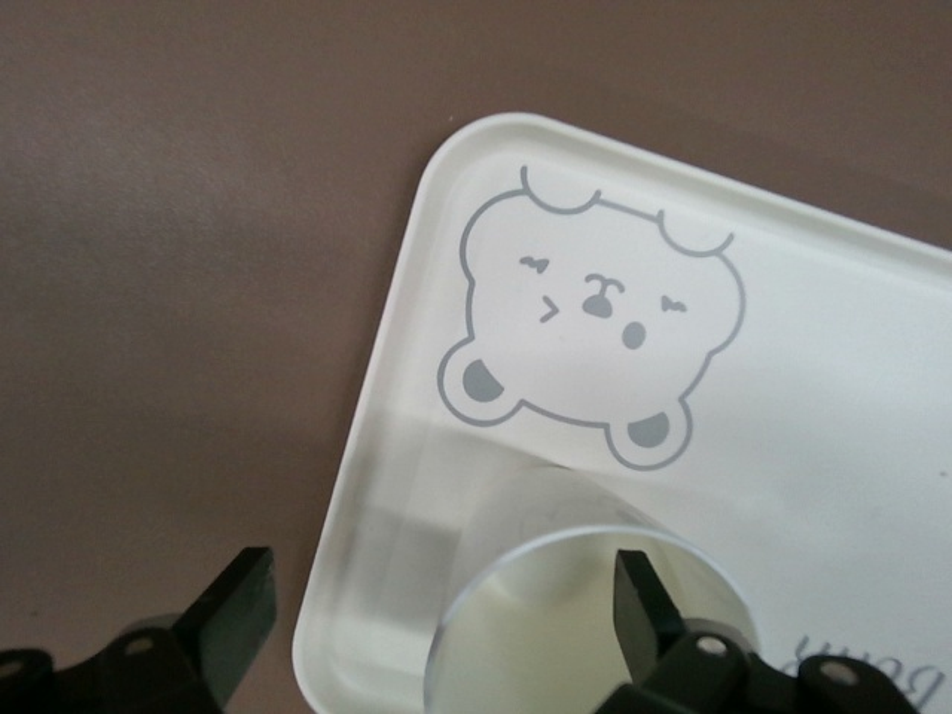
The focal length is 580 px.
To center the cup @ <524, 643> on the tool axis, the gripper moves 0.025m right and 0.033m down.
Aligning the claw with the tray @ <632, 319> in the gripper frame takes 0.064m right and 0.074m up.
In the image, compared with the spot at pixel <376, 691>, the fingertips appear higher.
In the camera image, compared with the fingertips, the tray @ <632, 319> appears higher.
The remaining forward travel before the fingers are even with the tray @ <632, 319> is 0.046m.
